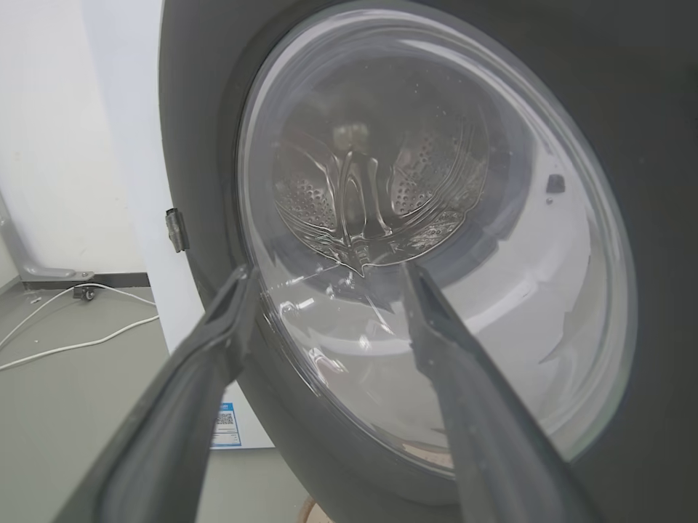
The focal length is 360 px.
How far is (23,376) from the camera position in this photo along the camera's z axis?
0.783m

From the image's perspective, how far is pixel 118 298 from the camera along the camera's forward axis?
1058 mm

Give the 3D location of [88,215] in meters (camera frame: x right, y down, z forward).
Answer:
(-0.747, -0.132, 0.983)

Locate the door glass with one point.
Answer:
(427,239)

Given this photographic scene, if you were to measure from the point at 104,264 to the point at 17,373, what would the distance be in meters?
0.369

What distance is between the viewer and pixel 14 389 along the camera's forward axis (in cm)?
75.1

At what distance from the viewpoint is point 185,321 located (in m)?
0.471

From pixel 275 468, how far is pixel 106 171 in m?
0.859

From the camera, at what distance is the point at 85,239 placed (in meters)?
1.016

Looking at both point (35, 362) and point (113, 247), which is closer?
point (35, 362)

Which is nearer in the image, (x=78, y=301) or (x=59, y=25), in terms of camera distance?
(x=59, y=25)

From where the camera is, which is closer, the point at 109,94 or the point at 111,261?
the point at 109,94

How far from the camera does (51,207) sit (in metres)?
0.964

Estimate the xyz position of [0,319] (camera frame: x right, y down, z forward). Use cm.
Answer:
(-99.6, 16.7, 95.8)

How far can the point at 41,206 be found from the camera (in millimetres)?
960

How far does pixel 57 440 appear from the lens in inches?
25.51

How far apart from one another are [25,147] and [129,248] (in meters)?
0.370

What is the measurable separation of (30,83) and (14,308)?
25.45 inches
